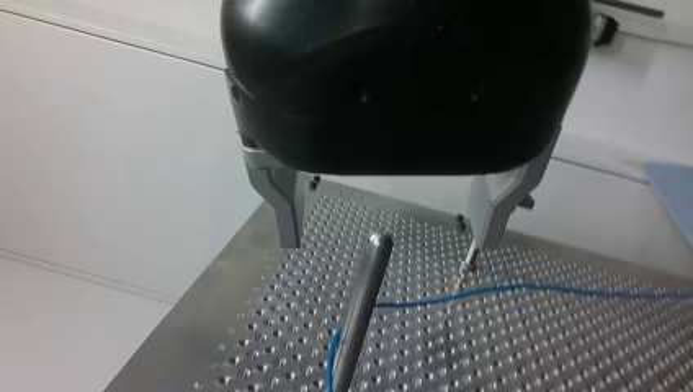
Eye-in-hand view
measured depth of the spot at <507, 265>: 59.8 cm
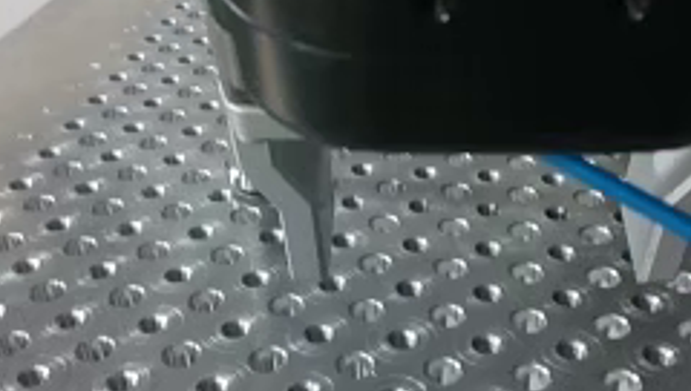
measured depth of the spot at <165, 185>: 27.0 cm
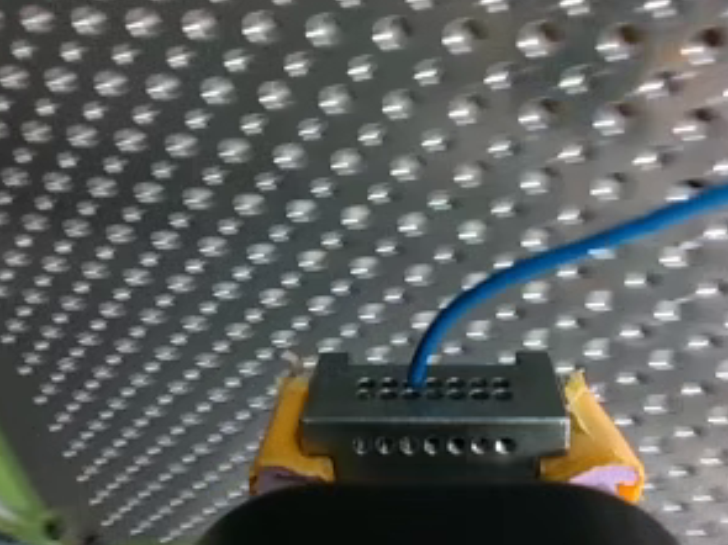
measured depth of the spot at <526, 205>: 22.1 cm
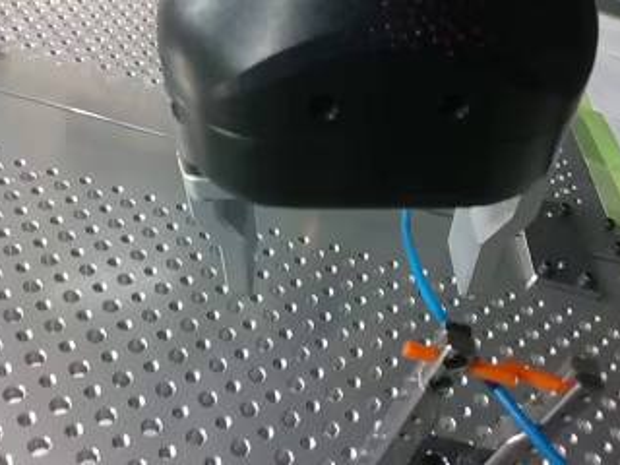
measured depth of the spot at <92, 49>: 48.5 cm
